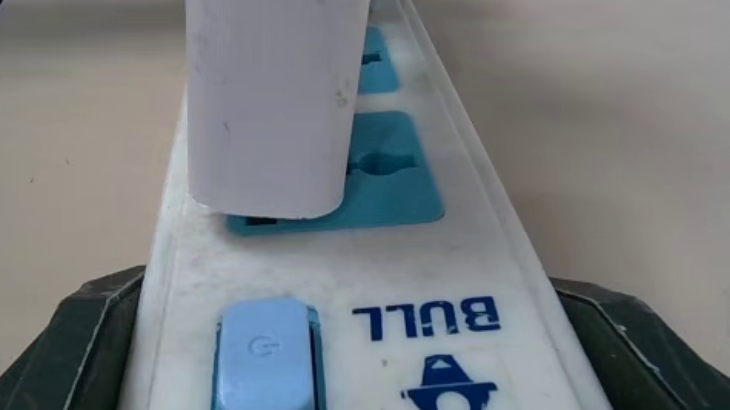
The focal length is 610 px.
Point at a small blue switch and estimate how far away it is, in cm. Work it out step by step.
Position in the image: (263, 384)
Edges: (216, 372), (313, 366)
Size in pixels = sqrt((313 - 216)^2 + (372 - 366)^2) = 97 px
Actual size: about 1.1 cm
Depth = focal length * actual size / size in pixels = 610 * 1.1 / 97 = 6.9 cm
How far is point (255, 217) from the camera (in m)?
0.090
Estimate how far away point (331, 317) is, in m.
0.075
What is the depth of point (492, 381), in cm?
6.7
